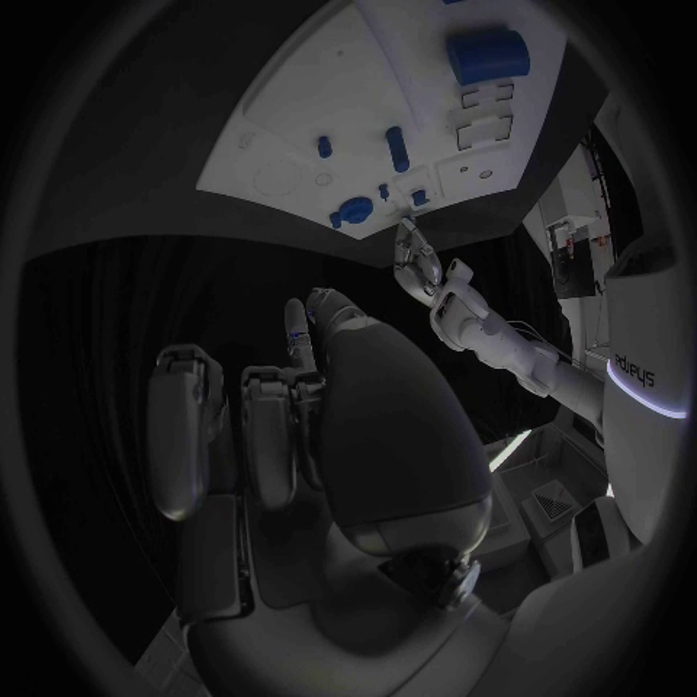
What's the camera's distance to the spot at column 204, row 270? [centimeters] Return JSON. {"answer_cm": 60.3}
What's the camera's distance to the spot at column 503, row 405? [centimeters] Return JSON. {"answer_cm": 101.1}
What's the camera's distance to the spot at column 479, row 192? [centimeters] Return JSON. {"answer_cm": 28.0}
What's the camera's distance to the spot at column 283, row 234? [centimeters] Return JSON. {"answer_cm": 37.3}
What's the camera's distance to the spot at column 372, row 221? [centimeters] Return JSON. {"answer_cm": 39.5}
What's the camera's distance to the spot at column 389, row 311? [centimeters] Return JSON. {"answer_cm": 107.8}
